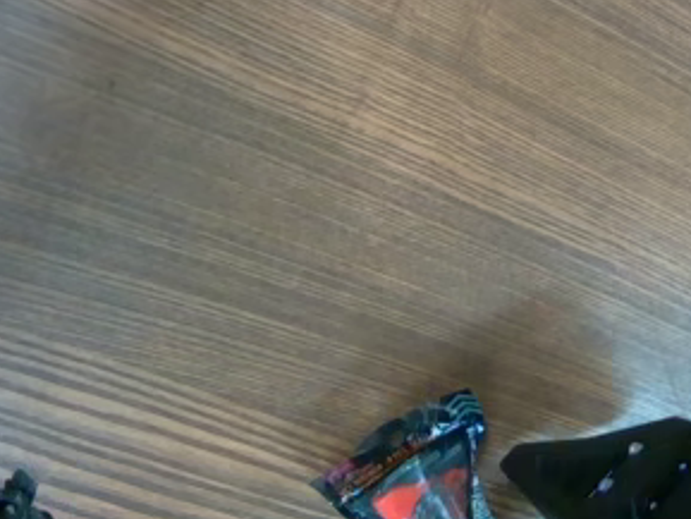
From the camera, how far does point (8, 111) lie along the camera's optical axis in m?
0.315

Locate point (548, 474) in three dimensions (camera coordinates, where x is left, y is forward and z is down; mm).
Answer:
(-80, 295, 85)

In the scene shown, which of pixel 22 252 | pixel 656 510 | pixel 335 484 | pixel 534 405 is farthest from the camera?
pixel 534 405

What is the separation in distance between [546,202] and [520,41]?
77mm

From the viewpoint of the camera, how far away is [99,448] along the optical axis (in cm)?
32.5

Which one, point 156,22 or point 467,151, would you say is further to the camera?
point 467,151

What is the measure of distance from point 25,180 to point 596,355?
10.46 inches

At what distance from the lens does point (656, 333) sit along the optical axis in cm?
38.5

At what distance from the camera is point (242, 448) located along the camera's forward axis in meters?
0.338

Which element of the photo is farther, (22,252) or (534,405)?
(534,405)

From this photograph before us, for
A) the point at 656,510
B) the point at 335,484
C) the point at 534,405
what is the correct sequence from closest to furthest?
the point at 656,510, the point at 335,484, the point at 534,405

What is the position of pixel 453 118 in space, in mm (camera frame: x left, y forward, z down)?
(-50, 356, -65)

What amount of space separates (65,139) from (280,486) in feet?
0.546

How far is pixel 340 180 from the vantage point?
0.345m

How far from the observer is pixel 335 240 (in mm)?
345

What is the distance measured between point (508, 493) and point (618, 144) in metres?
0.182

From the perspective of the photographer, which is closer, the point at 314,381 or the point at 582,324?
the point at 314,381

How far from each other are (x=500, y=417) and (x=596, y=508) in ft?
0.346

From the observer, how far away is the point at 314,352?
344mm

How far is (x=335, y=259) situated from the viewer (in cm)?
34.5

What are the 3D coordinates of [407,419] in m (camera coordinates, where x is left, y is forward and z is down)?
(-0.029, 0.349, 0.072)

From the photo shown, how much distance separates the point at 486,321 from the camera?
0.362 metres

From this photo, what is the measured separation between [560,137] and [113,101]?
20.0 centimetres
